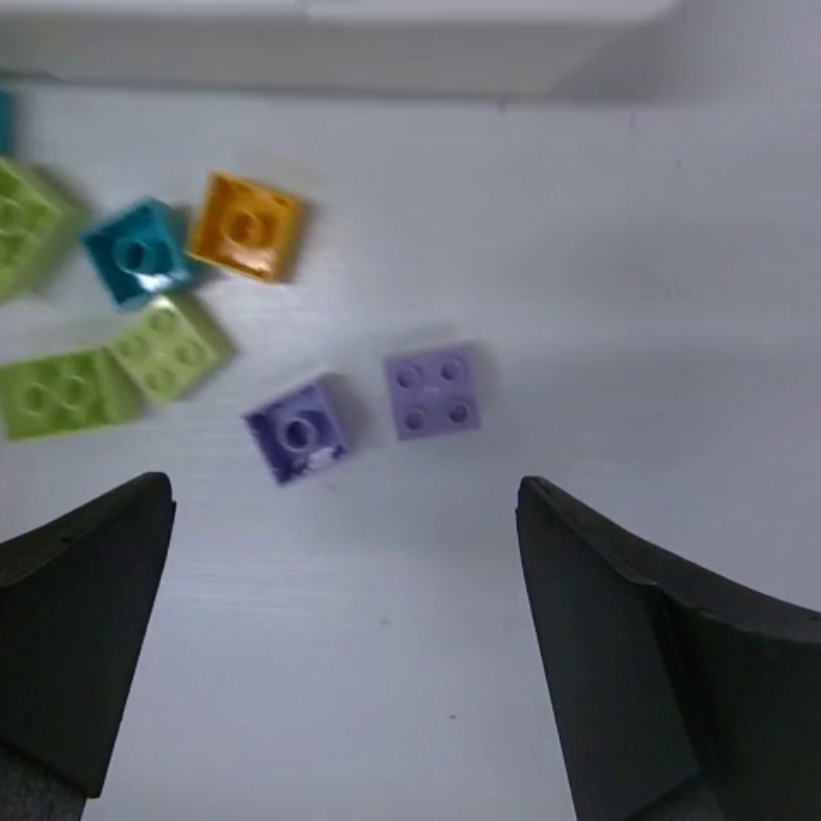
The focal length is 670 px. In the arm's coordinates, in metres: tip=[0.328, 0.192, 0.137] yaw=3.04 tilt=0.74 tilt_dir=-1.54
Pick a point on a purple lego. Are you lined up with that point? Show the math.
Purple lego: at (430, 383)
Where the gripper would land if lowered straight down: (391, 412)
Offset right in the picture ≈ 0.016 m
Offset up in the picture ≈ 0.014 m
Picture right, in the arm's axes = (cos(yaw), sin(yaw)) = (cos(3.04), sin(3.04)) = (-0.995, 0.101)
Picture up, in the arm's axes = (-sin(yaw), cos(yaw)) = (-0.101, -0.995)
Move = offset right · picture right + offset up · picture up = 0.016 · (-0.995, 0.101) + 0.014 · (-0.101, -0.995) = (-0.017, -0.012) m
Target = tip + move = (0.328, 0.192) + (-0.017, -0.012) = (0.311, 0.180) m
Distance to move = √((-0.017)² + (-0.012)²) = 0.021 m
Lined up (within 0.02 m)? 0.021 ≥ 0.02, so no
